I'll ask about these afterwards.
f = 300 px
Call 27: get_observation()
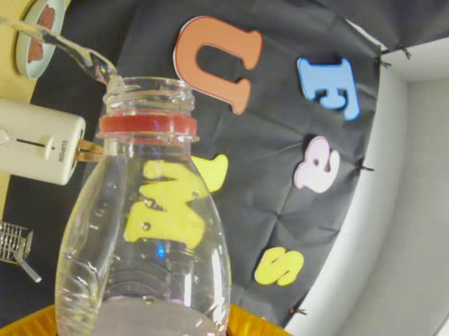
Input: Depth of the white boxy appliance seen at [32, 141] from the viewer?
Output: Around 40.5 cm
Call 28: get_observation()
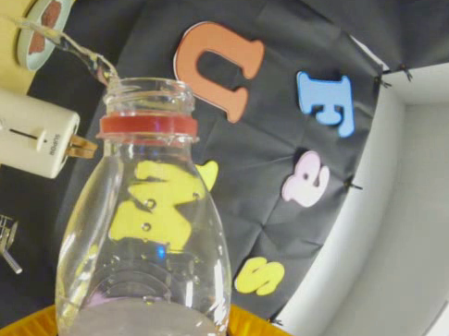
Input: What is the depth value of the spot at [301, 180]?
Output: Around 122.9 cm
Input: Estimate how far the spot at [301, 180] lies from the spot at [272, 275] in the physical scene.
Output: Around 49.5 cm
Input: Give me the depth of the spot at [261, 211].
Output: Around 114.5 cm
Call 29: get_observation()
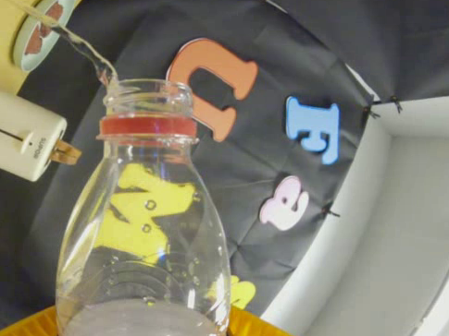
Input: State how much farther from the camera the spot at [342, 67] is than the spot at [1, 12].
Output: Around 97.2 cm
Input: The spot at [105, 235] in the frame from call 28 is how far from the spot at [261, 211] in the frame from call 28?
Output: Around 109.2 cm
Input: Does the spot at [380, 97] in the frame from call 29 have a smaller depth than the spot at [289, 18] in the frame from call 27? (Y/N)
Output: N
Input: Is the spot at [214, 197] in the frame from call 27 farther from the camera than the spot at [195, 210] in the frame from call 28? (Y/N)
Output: Y
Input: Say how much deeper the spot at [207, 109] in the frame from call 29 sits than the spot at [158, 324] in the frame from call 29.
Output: Around 88.9 cm
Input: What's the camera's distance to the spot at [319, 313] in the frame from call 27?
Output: Around 159.3 cm
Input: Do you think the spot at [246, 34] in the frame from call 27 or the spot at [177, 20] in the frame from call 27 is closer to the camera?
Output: The spot at [177, 20] in the frame from call 27
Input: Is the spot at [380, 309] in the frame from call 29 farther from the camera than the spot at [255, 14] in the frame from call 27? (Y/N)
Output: Y
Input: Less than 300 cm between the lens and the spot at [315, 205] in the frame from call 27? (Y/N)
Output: Y
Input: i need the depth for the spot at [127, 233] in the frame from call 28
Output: Around 8.1 cm
